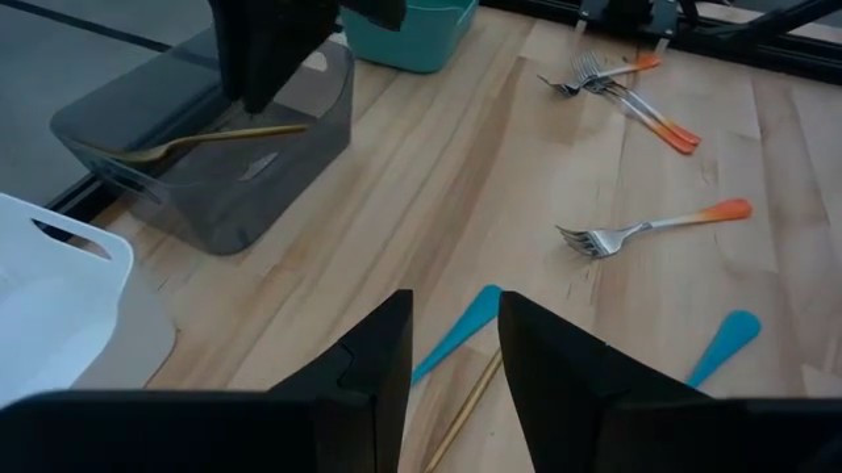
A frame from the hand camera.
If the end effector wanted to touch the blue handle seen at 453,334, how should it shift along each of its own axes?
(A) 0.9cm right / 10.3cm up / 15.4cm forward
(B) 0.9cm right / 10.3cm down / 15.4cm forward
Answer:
B
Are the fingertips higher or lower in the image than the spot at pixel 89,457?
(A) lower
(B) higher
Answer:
B
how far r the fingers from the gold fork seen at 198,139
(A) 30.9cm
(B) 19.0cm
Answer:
A
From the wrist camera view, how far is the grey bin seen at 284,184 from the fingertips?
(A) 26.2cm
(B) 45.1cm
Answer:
A
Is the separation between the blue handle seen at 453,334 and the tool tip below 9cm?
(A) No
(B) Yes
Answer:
A
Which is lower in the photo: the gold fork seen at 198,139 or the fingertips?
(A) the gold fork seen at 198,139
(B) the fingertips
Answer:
B
